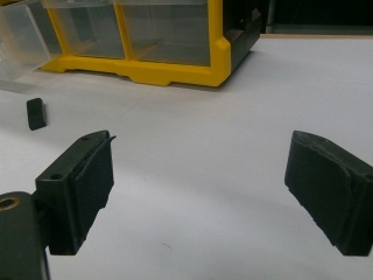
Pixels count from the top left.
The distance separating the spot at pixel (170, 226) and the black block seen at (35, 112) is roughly 21.6 cm.
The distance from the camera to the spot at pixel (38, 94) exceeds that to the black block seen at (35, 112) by 6.1 cm.
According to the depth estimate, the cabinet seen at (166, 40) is 29.0 cm from the camera.
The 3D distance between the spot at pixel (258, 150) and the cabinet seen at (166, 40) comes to 17.0 cm.
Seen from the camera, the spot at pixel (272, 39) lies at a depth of 41.7 cm.
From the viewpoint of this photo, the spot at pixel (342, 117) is 22.9 cm away.
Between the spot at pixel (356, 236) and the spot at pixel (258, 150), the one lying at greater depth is the spot at pixel (258, 150).
